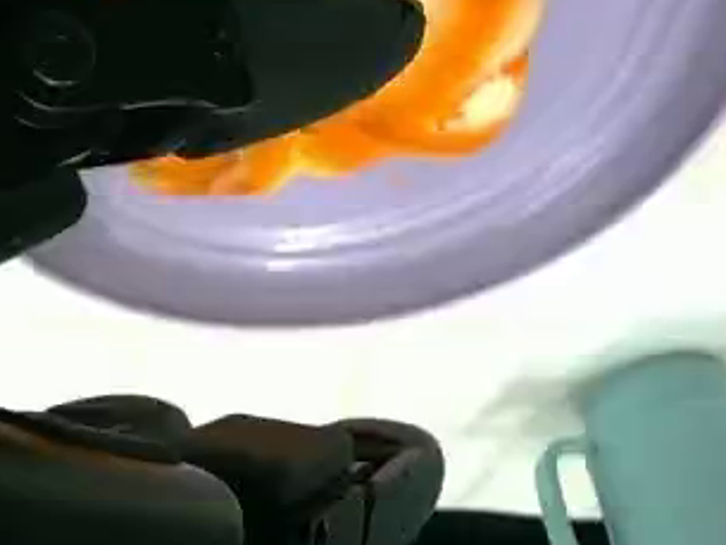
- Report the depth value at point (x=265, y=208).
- 27 cm
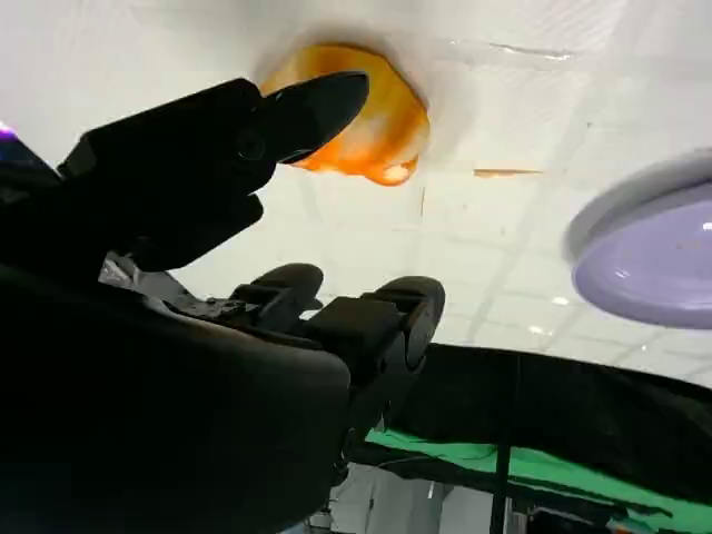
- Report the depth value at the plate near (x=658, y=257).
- 33 cm
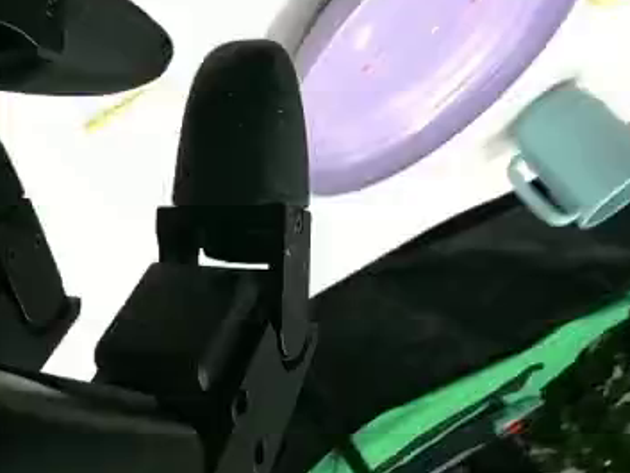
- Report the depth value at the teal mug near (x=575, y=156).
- 56 cm
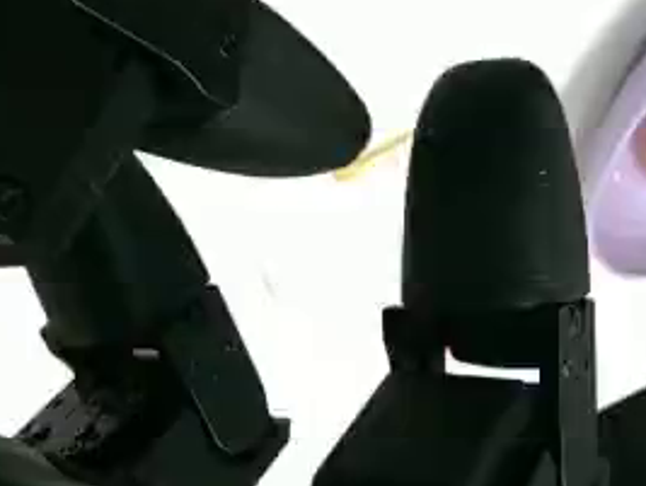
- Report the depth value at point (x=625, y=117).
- 32 cm
